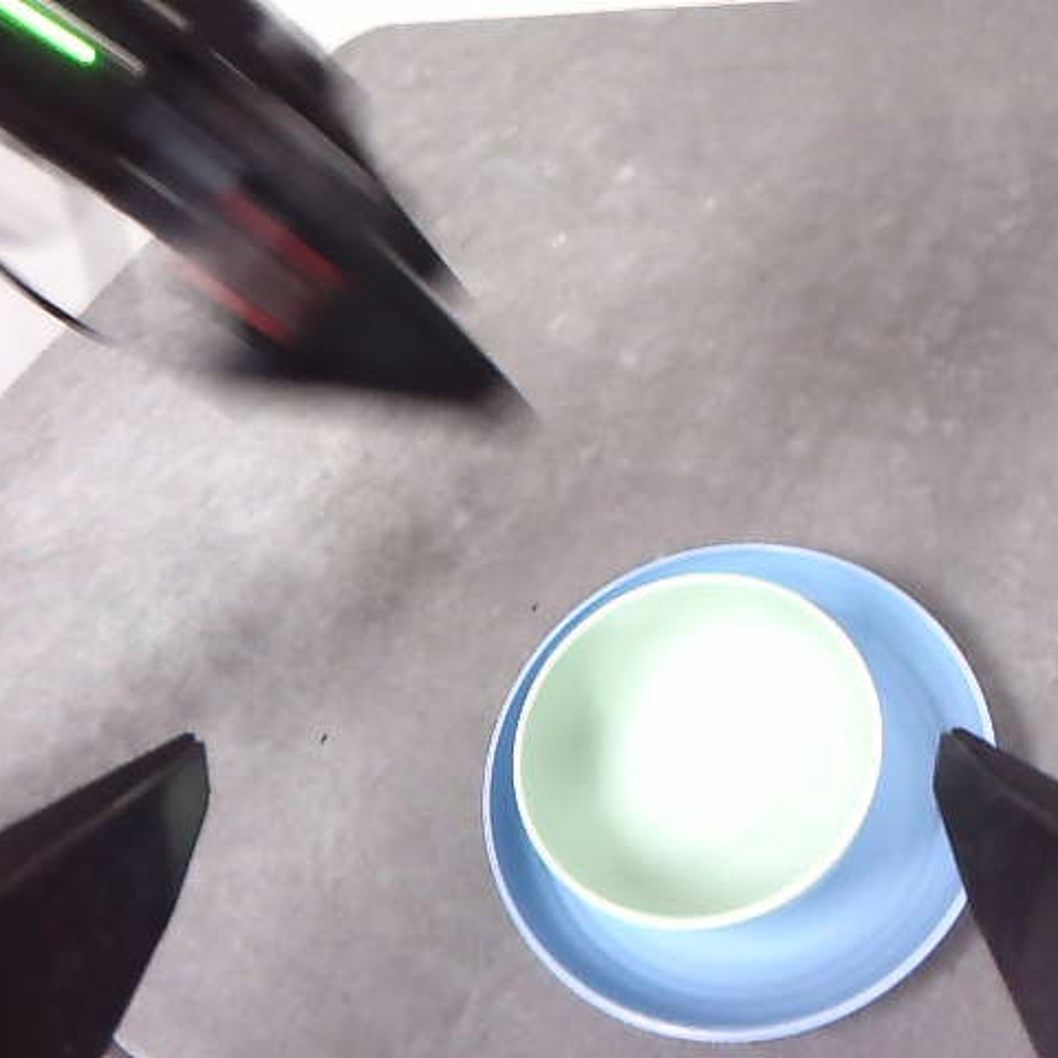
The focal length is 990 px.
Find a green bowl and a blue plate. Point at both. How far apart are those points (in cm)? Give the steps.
Green bowl: pixel (697, 739), depth ≈ 42.0 cm
Blue plate: pixel (790, 970), depth ≈ 35.4 cm
Gap across the image ≈ 7.2 cm
Depth gap = 42.0 − 35.4 = 6.6 cm
Distance = √(gap across the image² + depth gap²) = √(7.2² + 6.6²) = 9.8 cm
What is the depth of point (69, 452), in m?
0.72
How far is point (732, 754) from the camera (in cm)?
41.3
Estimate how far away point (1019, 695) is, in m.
0.39
